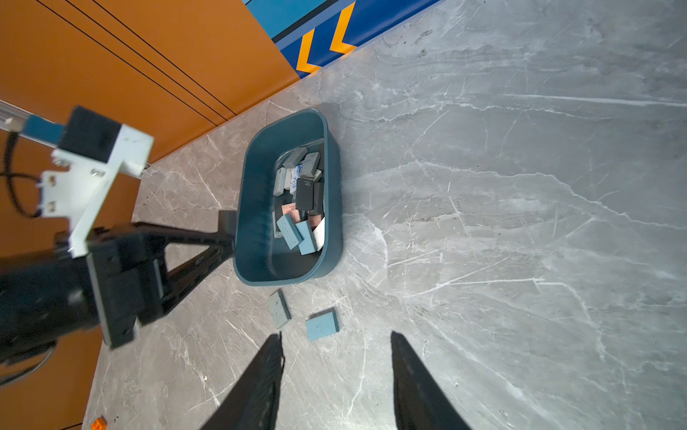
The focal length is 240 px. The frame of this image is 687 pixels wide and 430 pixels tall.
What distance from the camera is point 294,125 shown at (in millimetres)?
402

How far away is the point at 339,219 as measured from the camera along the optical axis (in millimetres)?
343

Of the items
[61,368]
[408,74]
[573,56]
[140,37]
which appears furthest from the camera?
[61,368]

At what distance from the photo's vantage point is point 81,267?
157 mm

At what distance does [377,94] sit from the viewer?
1.312 feet

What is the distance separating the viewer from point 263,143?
0.425m

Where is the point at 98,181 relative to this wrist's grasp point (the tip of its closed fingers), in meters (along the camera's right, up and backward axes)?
(-0.163, 0.069, -0.070)

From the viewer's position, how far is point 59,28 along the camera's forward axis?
0.417 meters

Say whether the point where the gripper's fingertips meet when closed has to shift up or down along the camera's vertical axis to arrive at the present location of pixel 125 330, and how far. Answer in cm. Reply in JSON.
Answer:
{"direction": "down", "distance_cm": 2.2}

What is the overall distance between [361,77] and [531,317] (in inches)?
15.70

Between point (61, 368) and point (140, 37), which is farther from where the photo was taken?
point (61, 368)

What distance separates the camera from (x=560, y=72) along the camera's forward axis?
28.1 centimetres

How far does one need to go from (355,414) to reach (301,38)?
568 mm

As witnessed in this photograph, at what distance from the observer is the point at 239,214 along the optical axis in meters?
0.378

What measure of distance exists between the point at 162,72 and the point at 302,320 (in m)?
0.548

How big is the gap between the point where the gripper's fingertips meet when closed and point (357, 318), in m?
0.233

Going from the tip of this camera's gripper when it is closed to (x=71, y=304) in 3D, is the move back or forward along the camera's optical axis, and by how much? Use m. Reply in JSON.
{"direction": "forward", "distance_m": 0.055}

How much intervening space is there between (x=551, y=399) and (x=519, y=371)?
0.087 feet

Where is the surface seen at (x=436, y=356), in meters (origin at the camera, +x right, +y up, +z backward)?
(0.109, -0.148, -0.261)

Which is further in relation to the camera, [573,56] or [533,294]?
[573,56]

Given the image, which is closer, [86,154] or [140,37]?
[86,154]

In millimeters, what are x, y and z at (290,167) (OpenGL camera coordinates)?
(-78, 68, -413)

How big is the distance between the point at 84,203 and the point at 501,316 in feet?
1.195

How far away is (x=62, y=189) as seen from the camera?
159mm

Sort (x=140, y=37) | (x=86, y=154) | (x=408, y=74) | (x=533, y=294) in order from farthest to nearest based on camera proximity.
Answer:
(x=140, y=37) → (x=408, y=74) → (x=533, y=294) → (x=86, y=154)

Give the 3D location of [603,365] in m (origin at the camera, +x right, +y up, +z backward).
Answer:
(0.228, -0.123, -0.204)

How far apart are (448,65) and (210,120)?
1.873 feet
